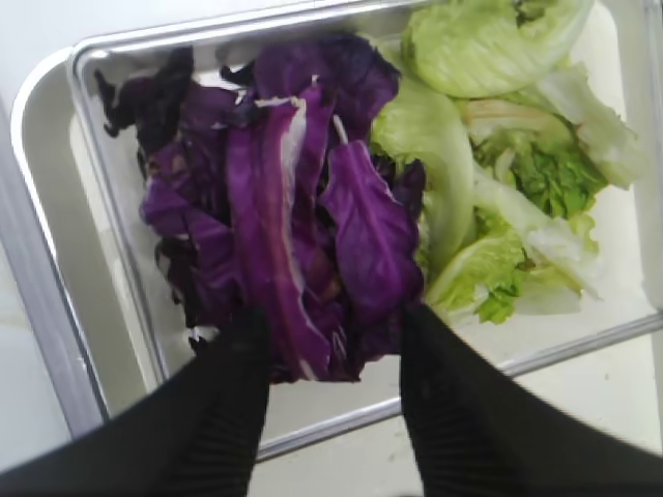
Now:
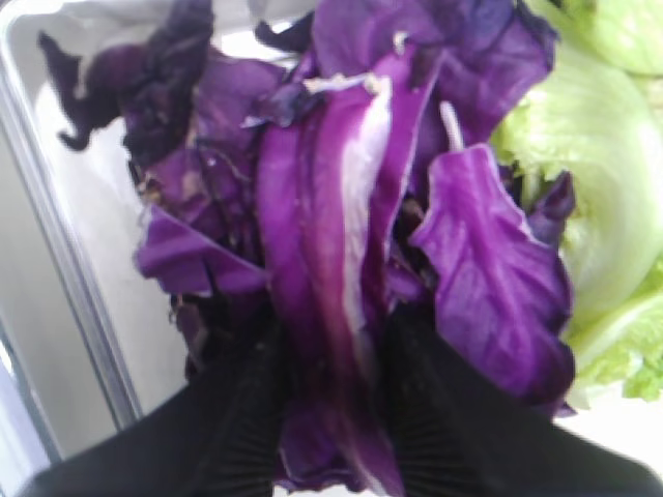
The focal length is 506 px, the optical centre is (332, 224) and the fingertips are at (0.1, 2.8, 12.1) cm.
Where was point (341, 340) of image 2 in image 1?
[281, 259]
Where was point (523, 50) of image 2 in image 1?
[378, 81]
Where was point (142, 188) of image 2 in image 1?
[146, 167]
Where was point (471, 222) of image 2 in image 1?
[355, 189]
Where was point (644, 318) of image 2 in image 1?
[477, 256]
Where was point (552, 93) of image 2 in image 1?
[406, 110]
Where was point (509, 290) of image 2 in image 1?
[381, 233]
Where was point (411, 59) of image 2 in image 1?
[321, 90]
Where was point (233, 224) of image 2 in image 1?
[204, 188]
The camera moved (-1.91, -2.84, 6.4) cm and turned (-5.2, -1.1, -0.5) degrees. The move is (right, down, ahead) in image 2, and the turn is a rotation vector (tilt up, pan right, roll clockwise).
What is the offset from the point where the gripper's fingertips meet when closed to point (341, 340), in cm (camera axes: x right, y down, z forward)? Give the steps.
Match in image 1: (281, 259)
Lens distortion: small
With the camera's turn undone = (281, 259) rotated by (5.2, 1.1, 0.5) degrees = (291, 213)
Disparity in y = 213 - 340 = -127 px
Pixels from centre = 213 - 224 = -11 px
Depth = (focal length * move down - pixels from centre * move ahead) / disparity = (506 * (-2.84) - (-11) * 6.4) / (-127) = (-1437.04 - (-70.4)) / (-127) = -1366.64 / (-127) = 10.8 cm
Right of the camera = (x - centre x) * depth / focal length = (341 - 332) * 10.8 / 506 = 0.2 cm
Down from the camera = (y - centre y) * depth / focal length = (340 - 224) * 10.8 / 506 = 2.5 cm
Offset = (right, down, depth) - fingertips = (0.2, 2.5, 10.8) - (0.1, 2.8, 12.1) = (0.1, -0.3, -1.3) cm
Is that point where the fingertips would close? yes
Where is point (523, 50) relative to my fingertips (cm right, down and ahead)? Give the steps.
Match in image 1: (378, 81)
Lens distortion: small
With the camera's turn undone = (378, 81) rotated by (5.2, 1.1, 0.5) degrees = (391, 30)
Disparity in x = 391 - 523 = -132 px
Pixels from centre = 391 - 332 = 59 px
Depth = (focal length * move right - pixels from centre * move ahead) / disparity = (506 * (-1.91) - 59 * 6.4) / (-132) = (-966.46 - 377.6) / (-132) = -1344.06 / (-132) = 10.2 cm
Right of the camera = (x - centre x) * depth / focal length = (523 - 332) * 10.2 / 506 = 3.9 cm
Down from the camera = (y - centre y) * depth / focal length = (50 - 224) * 10.2 / 506 = -3.5 cm
Offset = (right, down, depth) - fingertips = (3.9, -3.5, 10.2) - (0.1, 2.8, 12.1) = (3.8, -6.3, -1.9) cm
Is that point where the fingertips would close? no
